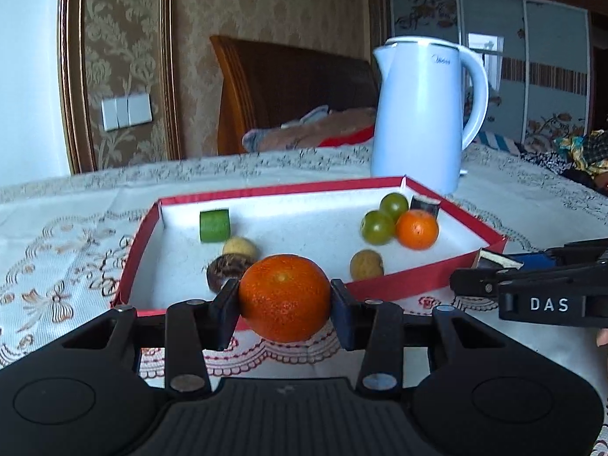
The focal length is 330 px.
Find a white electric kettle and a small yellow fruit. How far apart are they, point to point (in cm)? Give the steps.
White electric kettle: at (419, 140), depth: about 43.6 cm
Small yellow fruit: at (237, 245), depth: about 27.6 cm
Gap in the image plane: about 26.7 cm
Depth gap = 43.6 - 27.6 = 16.0 cm
Straight-line distance = sqrt(gap in the image plane^2 + depth gap^2) = sqrt(26.7^2 + 16.0^2) = 31.1 cm
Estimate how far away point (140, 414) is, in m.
0.048
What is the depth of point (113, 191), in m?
0.477
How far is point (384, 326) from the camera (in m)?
0.084
